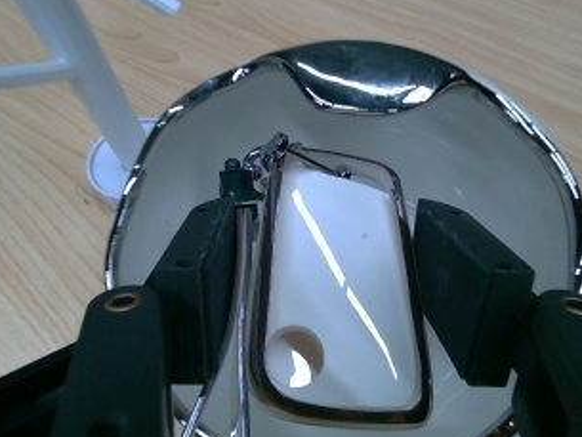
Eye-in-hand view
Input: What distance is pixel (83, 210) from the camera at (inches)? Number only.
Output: 9.2
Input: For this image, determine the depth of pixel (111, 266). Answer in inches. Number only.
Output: 4.7
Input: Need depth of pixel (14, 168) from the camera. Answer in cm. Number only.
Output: 25.4
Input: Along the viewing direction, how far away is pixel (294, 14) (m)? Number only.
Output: 0.306
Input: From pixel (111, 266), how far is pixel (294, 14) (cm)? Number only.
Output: 25.6
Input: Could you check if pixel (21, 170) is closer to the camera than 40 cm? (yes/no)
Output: yes
